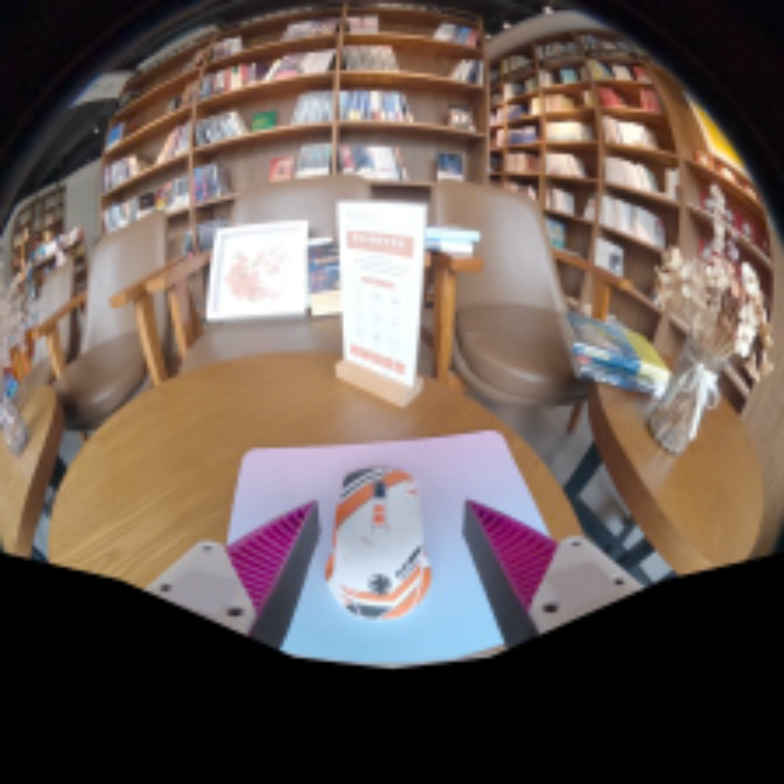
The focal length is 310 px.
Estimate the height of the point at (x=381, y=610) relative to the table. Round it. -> 0.02 m.
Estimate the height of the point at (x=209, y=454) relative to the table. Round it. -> 0.00 m.
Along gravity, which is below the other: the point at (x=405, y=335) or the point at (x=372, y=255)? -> The point at (x=405, y=335).
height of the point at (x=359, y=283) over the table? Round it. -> 0.12 m.
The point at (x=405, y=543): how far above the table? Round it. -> 0.04 m.
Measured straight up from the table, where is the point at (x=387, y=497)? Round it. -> 0.03 m.
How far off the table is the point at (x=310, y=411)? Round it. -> 0.00 m.
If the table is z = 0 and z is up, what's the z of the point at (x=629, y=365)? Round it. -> 0.04 m.
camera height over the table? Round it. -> 0.22 m.
